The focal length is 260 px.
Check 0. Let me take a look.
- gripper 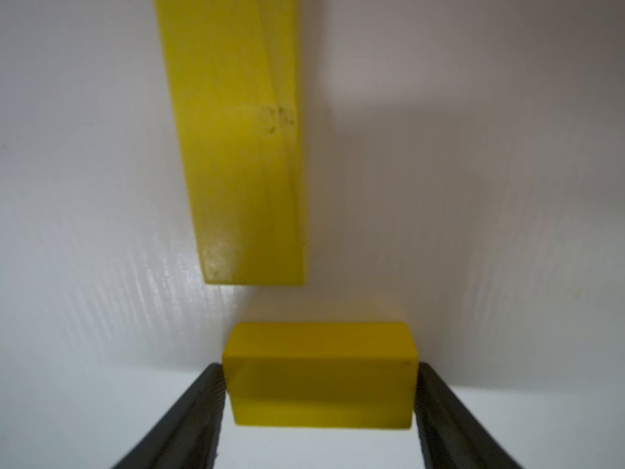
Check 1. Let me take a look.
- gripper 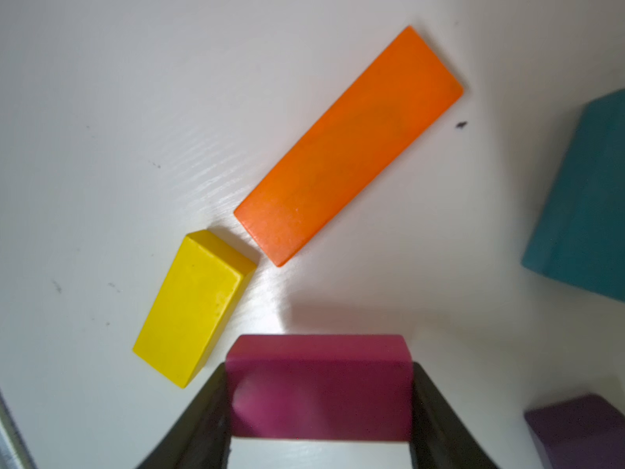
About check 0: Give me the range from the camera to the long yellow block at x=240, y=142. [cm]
6.6 centimetres.
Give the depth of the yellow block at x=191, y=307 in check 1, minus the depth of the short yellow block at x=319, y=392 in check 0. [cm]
2.2 centimetres.
